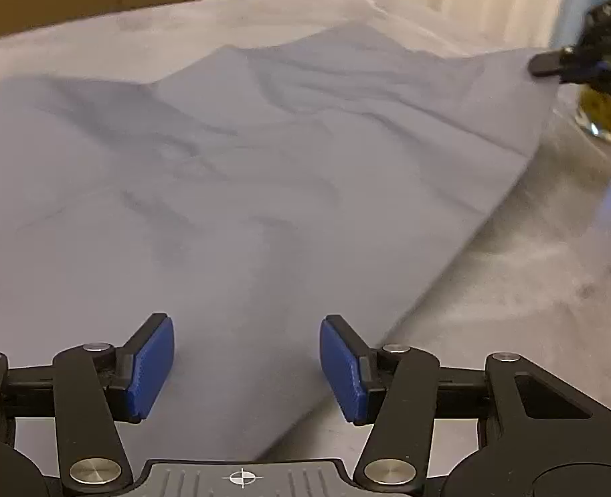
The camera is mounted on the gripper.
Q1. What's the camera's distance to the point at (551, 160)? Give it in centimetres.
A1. 32.2 centimetres.

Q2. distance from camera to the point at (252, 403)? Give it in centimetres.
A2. 14.0 centimetres.

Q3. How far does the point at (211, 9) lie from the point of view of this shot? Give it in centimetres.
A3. 49.7 centimetres.

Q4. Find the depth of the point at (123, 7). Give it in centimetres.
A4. 133.1 centimetres.

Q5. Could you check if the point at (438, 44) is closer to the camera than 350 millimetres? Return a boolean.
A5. False

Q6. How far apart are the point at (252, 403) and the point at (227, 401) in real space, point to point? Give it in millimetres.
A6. 7 millimetres.

